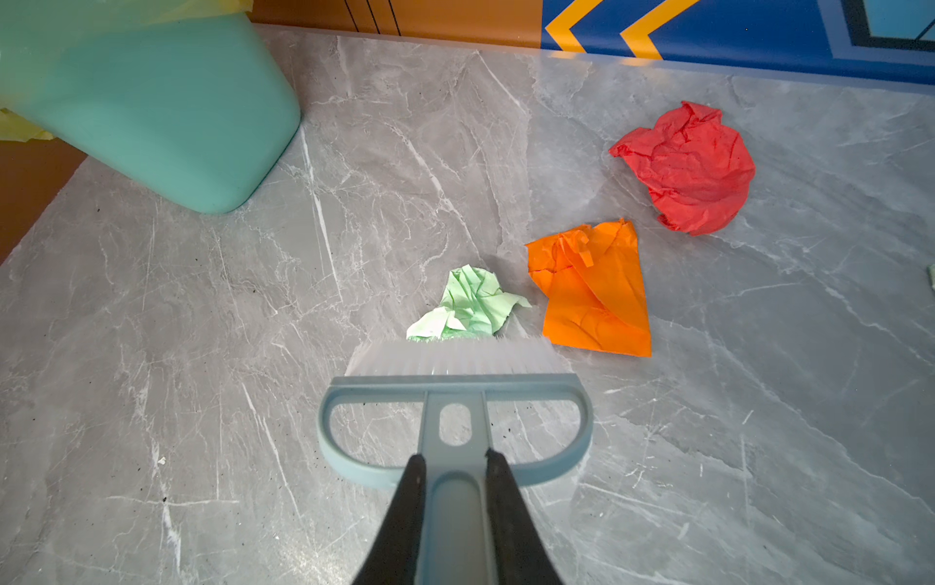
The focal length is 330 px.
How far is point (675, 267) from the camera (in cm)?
26.7
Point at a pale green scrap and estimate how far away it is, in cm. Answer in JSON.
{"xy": [470, 303], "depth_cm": 27.0}
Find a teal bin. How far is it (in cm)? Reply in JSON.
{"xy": [167, 116], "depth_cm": 28.3}
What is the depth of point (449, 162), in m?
0.347
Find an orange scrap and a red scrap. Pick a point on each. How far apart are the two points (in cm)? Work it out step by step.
Orange scrap: at (592, 294), depth: about 26.4 cm
Red scrap: at (688, 167), depth: about 27.5 cm
Gap in the image plane: about 13.1 cm
Depth gap = 27.5 - 26.4 = 1.1 cm
Total distance = sqrt(gap in the image plane^2 + depth gap^2) = sqrt(13.1^2 + 1.1^2) = 13.1 cm
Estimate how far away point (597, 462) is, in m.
0.231
